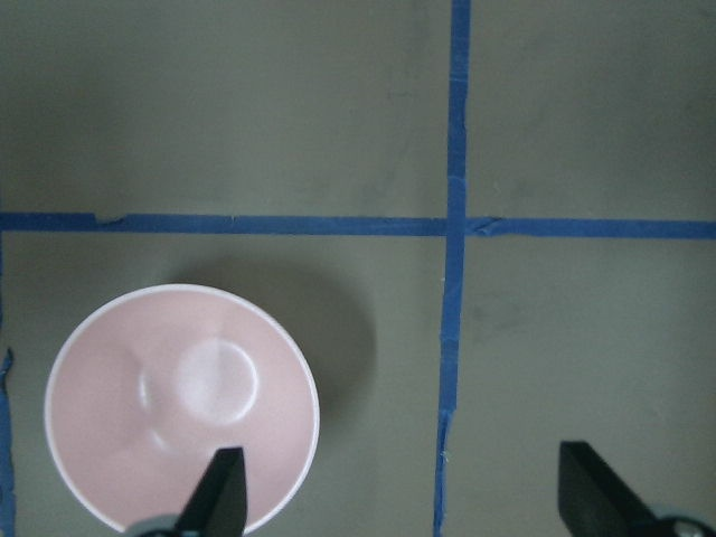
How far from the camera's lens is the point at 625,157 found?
27.4cm

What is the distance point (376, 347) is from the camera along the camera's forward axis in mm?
281

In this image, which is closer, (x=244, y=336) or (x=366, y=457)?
(x=244, y=336)

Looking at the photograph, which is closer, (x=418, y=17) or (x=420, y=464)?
(x=418, y=17)

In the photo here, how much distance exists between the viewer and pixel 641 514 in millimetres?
110

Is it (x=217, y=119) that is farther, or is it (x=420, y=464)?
(x=420, y=464)

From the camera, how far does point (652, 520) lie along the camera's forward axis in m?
0.110

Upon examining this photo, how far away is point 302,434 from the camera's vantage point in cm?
24.6

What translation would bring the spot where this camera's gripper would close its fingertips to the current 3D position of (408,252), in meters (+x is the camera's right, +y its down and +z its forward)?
(0.014, -0.067, 0.116)

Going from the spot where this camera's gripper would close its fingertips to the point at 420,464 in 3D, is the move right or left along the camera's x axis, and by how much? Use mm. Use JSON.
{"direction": "right", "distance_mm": 21}

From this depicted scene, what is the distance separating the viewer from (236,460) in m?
0.137

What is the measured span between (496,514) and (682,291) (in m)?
0.161

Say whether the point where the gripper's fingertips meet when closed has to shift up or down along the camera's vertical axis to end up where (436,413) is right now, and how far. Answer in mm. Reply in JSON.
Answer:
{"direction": "down", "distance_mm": 21}

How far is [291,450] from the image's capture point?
0.817 feet

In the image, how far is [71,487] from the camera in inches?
9.20

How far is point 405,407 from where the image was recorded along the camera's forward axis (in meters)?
0.284

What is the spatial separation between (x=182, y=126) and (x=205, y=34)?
0.157 ft

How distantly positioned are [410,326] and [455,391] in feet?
0.145

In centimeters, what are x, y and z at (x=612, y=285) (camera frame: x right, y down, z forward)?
(13.7, 0.9, 28.1)

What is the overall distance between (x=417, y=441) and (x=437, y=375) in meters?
0.039

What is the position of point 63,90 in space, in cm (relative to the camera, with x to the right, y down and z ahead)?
(-15.0, -9.1, 26.3)

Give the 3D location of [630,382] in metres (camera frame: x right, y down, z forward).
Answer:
(0.149, 0.062, 0.286)

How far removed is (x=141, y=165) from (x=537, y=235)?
0.691 ft

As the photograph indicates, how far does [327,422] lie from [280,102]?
0.172 metres

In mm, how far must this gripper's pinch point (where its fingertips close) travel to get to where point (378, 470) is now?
138
